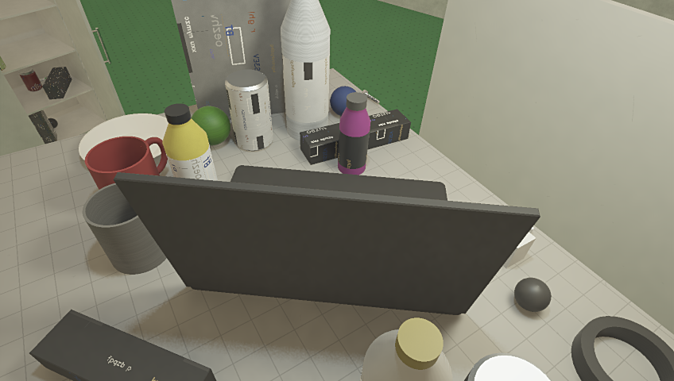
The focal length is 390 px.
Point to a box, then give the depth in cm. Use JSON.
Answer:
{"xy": [327, 140], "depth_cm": 64.6}

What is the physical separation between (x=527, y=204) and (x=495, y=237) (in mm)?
765

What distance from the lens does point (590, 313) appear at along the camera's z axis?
0.476 m

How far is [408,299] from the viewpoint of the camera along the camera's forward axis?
44.4cm

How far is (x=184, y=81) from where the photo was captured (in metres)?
2.577

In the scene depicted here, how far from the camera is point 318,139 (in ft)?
2.128

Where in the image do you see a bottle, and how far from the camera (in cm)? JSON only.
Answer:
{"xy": [187, 145], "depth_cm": 50.9}

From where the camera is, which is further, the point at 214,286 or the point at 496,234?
the point at 214,286

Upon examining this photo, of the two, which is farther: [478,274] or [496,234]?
[478,274]

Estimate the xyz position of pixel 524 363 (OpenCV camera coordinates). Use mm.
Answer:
(152, 141, 319)

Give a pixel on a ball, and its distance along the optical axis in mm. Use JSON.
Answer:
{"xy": [532, 294], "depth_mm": 452}

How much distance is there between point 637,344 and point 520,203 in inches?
24.13

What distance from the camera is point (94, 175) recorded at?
1.658 ft

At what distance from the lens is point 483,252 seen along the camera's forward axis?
34.8 cm

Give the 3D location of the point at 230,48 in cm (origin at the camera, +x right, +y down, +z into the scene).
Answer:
(-17.6, -23.7, 65.5)

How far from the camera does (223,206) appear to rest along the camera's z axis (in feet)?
1.078

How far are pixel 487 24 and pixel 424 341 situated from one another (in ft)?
2.861

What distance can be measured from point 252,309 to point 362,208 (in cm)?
23.3

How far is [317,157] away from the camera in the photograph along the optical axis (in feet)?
2.142
